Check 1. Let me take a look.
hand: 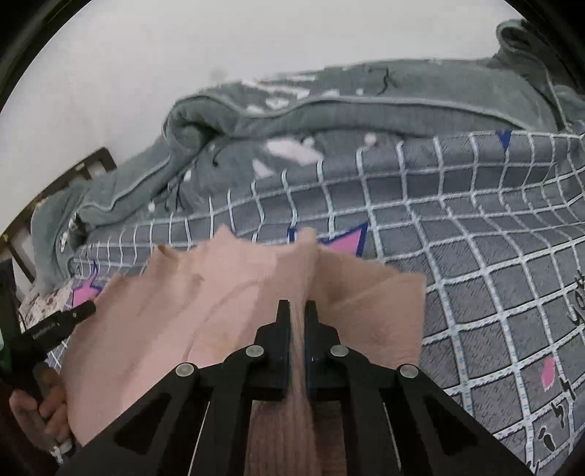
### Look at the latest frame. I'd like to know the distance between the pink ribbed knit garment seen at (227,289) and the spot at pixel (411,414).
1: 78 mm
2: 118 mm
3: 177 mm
3

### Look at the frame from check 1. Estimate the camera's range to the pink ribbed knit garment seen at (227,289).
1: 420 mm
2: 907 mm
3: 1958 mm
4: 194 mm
4

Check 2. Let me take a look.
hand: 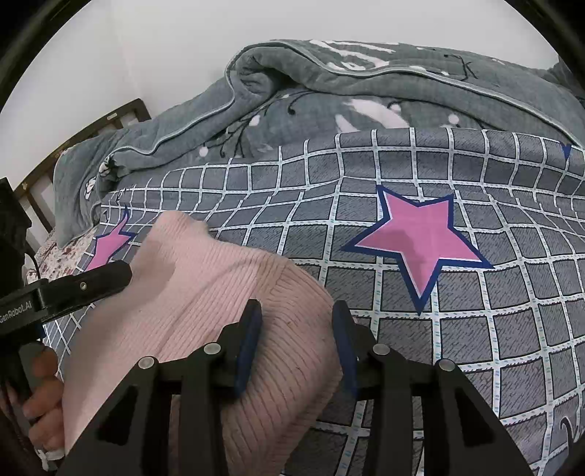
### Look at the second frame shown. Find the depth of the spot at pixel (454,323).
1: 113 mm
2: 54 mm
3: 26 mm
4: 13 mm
1

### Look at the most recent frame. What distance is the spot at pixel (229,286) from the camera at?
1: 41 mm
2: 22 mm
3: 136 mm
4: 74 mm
3

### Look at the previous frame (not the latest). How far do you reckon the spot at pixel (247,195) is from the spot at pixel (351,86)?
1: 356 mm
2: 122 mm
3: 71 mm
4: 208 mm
4

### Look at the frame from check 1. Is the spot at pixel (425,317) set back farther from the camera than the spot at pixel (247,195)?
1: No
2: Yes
1

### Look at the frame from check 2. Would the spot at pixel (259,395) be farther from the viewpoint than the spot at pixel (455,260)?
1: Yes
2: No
2

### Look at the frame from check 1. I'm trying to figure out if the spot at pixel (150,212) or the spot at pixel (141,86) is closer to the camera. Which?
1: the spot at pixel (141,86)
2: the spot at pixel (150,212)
2

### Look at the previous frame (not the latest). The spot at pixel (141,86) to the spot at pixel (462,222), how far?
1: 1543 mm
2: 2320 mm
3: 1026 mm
3

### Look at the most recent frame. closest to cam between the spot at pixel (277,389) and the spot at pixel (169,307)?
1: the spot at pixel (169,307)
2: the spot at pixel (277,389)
2

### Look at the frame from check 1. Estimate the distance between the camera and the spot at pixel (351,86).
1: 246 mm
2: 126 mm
1

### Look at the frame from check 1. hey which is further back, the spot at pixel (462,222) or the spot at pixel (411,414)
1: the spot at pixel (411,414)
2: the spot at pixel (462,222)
2

